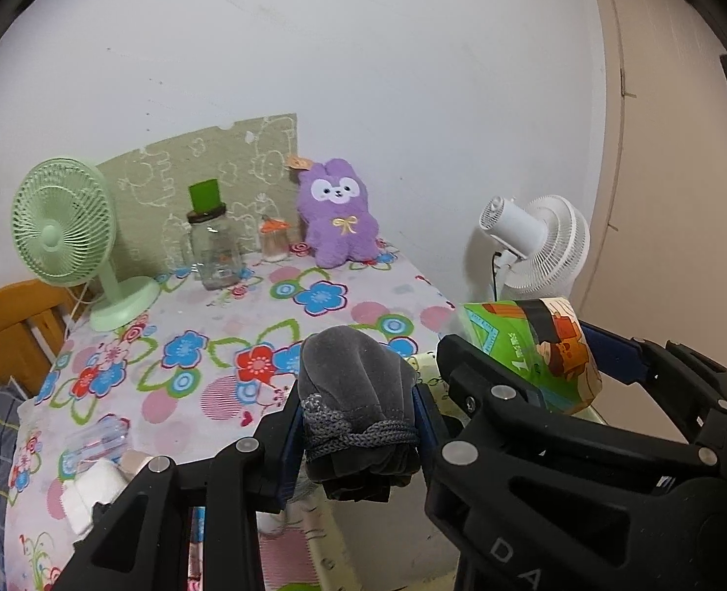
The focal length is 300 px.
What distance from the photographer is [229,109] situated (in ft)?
1.511

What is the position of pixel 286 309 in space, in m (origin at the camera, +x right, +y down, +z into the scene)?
(-0.114, 0.020, 0.434)

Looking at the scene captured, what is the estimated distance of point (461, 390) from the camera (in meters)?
0.089

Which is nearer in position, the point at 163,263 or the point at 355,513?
the point at 355,513

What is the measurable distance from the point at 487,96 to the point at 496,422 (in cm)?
81.3

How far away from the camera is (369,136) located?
58.3 centimetres

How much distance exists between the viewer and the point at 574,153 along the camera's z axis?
764 millimetres

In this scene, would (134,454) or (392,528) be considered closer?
(392,528)

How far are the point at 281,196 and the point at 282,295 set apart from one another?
24.4 cm

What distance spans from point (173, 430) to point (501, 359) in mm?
320

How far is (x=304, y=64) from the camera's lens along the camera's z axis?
1.509 feet

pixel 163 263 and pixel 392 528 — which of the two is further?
pixel 163 263

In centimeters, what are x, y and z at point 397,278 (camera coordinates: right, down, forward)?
(5.7, -2.9, 50.3)

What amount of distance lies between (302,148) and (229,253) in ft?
0.862

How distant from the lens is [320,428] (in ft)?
0.271

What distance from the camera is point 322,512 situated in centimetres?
12.6

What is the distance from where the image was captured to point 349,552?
15.8 cm

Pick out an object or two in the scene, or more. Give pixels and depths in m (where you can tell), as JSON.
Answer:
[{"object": "small orange-capped jar", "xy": [274, 241], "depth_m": 0.550}, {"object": "green desk fan", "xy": [71, 238]}, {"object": "grey drawstring pouch", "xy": [355, 385], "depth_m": 0.093}, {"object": "wooden chair", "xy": [7, 331]}, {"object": "flowered table", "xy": [238, 311], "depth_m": 0.435}, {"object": "purple plush bunny", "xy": [338, 213], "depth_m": 0.521}]
